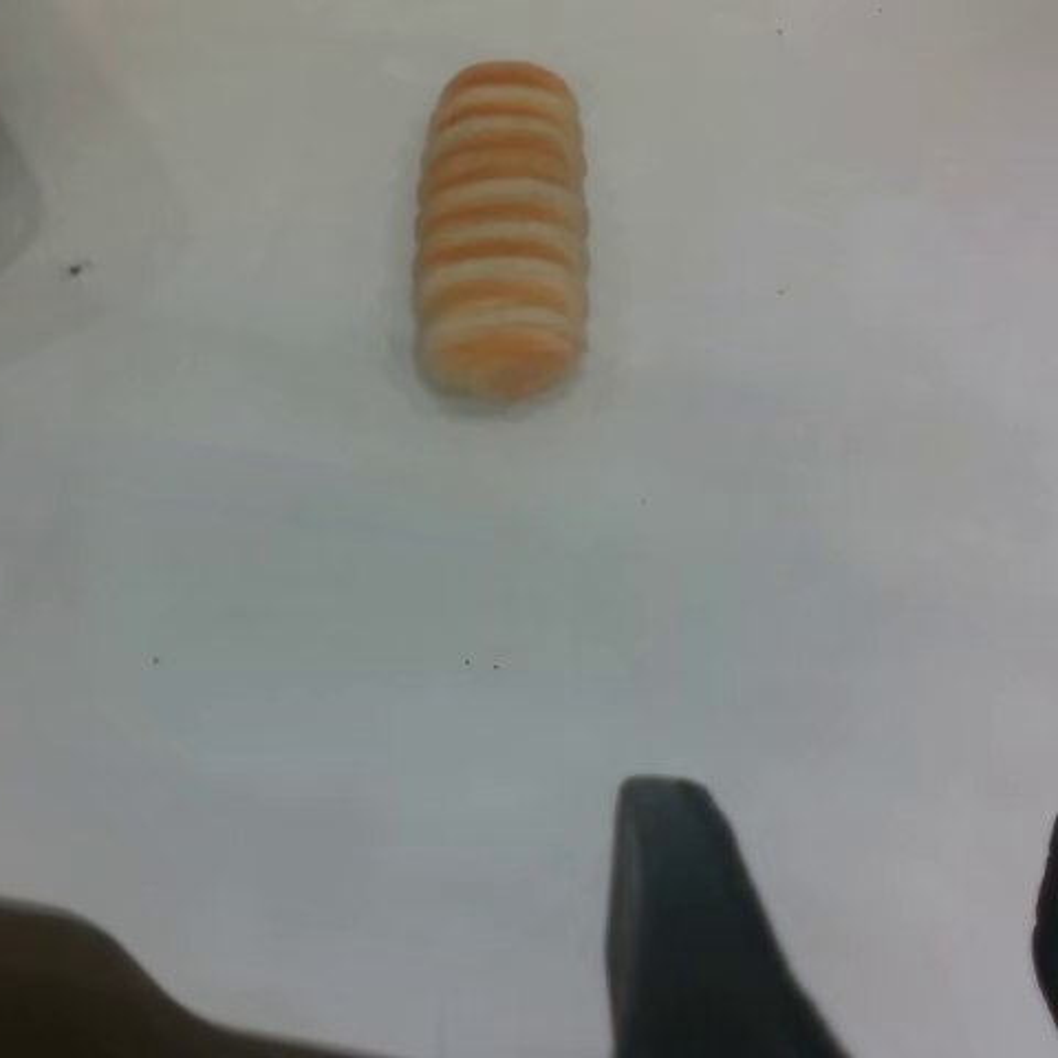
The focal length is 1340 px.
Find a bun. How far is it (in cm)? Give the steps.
Position in the image: (497, 232)
Endpoints: (415, 233), (587, 233)
Span in pixels = 587 - 415 = 172 px
Actual span ≈ 6.3 cm
Depth = focal length × actual span / span in pixels = 1340 × 6.3 / 172 = 49.1 cm
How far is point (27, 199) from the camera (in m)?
0.549
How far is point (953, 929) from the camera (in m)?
0.413
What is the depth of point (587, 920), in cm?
41.7
